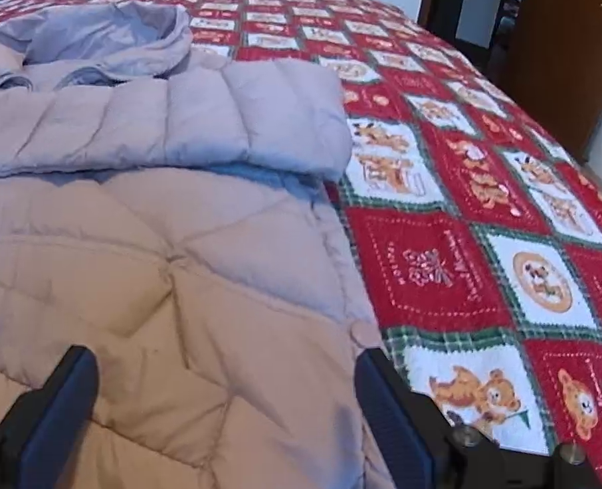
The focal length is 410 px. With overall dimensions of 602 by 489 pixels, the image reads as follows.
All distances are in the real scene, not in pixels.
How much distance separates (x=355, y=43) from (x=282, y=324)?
1.984 feet

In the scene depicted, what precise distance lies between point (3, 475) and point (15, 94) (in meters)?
0.289

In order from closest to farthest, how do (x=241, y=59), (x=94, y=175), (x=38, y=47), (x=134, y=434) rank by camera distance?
1. (x=134, y=434)
2. (x=94, y=175)
3. (x=38, y=47)
4. (x=241, y=59)

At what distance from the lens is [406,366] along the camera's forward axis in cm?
18.5

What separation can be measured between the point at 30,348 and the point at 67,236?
57mm

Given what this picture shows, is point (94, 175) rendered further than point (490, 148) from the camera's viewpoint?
No

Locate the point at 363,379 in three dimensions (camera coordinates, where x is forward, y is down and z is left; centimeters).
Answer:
(10.8, 3.7, -1.8)

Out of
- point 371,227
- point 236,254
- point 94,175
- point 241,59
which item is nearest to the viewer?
point 236,254

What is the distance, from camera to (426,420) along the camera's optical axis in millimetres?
82

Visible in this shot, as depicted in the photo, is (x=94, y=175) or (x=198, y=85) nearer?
(x=94, y=175)

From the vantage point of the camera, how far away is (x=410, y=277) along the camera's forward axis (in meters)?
0.233

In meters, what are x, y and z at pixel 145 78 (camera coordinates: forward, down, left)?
(0.288, -0.133, 0.119)

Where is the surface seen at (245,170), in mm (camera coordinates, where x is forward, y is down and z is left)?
(220, -41, 30)

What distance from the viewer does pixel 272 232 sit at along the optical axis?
0.178 meters

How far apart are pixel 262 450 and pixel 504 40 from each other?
14.715 ft

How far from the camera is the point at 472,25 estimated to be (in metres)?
3.470

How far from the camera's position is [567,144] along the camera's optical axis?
6.181ft

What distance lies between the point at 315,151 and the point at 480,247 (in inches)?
5.21

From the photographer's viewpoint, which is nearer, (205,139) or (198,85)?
(205,139)

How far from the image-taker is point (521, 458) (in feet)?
0.235

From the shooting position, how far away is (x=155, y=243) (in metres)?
0.156

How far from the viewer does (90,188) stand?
0.180 m

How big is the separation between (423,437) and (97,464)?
3.27 inches
